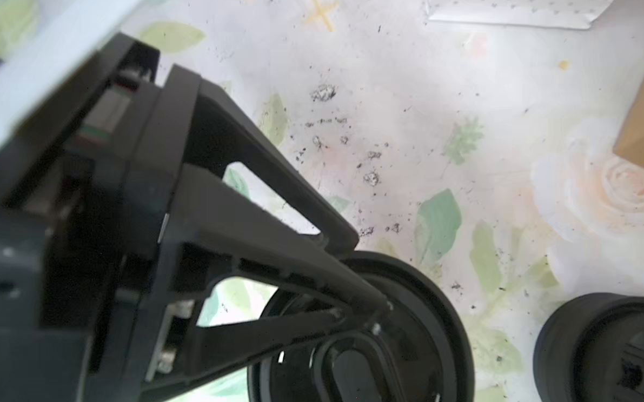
Query: the depth at the spot at pixel (508, 47)? A rough figure will do. Tell me briefly.
Result: About 26 cm from the camera.
Query: the depth at the spot at pixel (20, 298)? A rough figure will do. Tell me briefly.
Result: About 6 cm from the camera.
Query: the depth at the spot at pixel (284, 42)? A rough figure will do. Tell me briefly.
Result: About 29 cm from the camera.
Query: the depth at the spot at pixel (429, 364)? A rough figure will do. Tell me briefly.
Result: About 12 cm from the camera.
Query: the depth at the spot at pixel (498, 349)? A rough figure will do. Tell me briefly.
Result: About 23 cm from the camera.
Query: the depth at the spot at pixel (635, 395)? A rough figure will do. Tell me briefly.
Result: About 17 cm from the camera.
